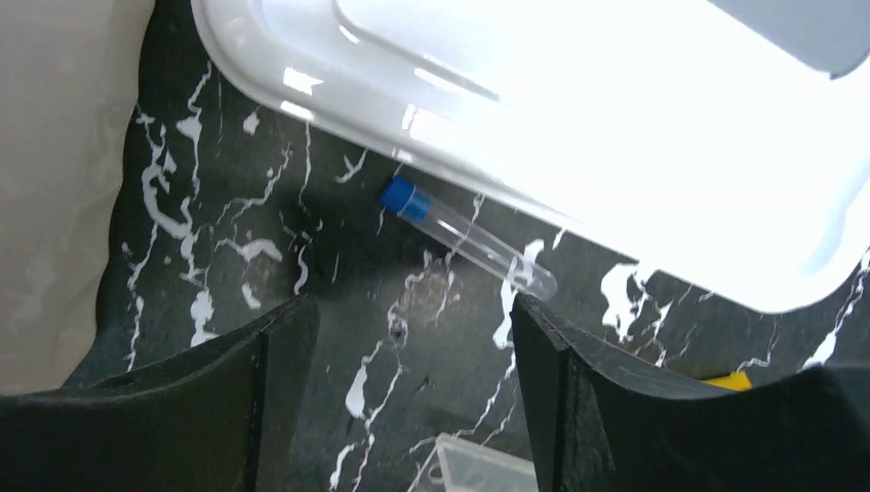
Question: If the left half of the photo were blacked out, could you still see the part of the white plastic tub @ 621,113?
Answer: yes

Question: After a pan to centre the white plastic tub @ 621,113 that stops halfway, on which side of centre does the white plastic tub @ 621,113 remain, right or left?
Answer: right

